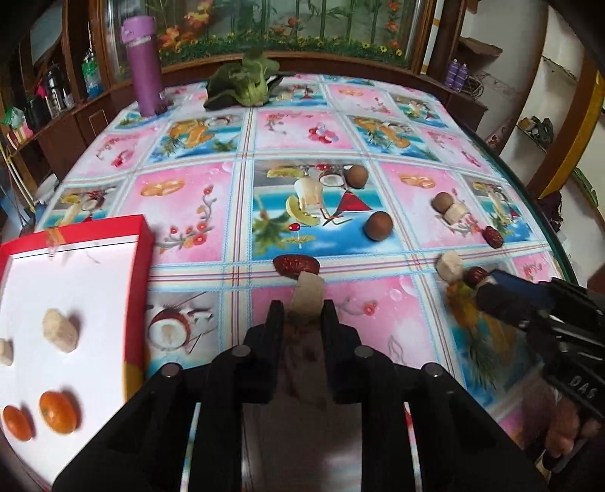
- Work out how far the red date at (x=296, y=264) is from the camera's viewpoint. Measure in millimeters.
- 154 millimeters
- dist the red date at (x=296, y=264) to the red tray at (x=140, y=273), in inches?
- 4.4 inches
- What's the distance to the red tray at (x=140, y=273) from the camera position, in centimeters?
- 13.5 centimeters
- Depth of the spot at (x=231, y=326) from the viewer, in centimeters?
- 13.9 centimeters
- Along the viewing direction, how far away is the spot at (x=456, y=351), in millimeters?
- 133 millimeters
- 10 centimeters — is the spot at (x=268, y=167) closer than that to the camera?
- no
